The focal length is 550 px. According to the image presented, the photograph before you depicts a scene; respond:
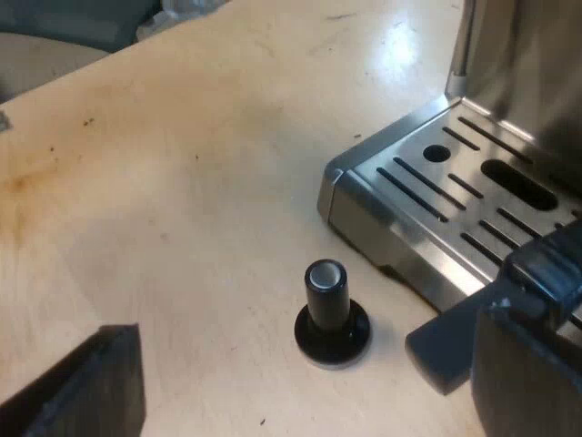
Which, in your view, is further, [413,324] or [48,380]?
[413,324]

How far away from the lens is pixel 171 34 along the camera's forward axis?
2.132 feet

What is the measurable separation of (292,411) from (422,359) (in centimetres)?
17.8

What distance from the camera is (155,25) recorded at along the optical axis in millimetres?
1217

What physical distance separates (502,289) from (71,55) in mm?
1573

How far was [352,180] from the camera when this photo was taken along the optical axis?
0.386m

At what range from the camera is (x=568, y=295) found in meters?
0.189

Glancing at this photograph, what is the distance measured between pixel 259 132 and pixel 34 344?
0.259m

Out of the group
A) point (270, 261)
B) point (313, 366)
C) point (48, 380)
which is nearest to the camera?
point (48, 380)

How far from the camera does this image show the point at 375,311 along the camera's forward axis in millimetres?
379

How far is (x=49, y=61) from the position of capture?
5.176 feet

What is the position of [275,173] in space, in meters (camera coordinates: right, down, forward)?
(-0.021, -0.048, 0.480)

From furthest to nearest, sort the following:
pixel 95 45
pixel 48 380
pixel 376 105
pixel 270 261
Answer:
pixel 95 45
pixel 376 105
pixel 270 261
pixel 48 380

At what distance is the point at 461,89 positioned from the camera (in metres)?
0.388

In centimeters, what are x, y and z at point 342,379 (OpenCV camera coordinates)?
(2.7, 9.5, 35.0)

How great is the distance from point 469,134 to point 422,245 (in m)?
0.106

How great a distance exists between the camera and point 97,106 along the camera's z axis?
57.4 cm

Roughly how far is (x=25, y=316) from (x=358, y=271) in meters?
0.246

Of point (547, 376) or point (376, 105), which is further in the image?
point (376, 105)

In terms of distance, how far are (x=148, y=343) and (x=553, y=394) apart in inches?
13.23

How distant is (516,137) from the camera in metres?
0.395

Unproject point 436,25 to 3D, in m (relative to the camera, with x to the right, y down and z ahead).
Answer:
(0.147, -0.218, 0.601)
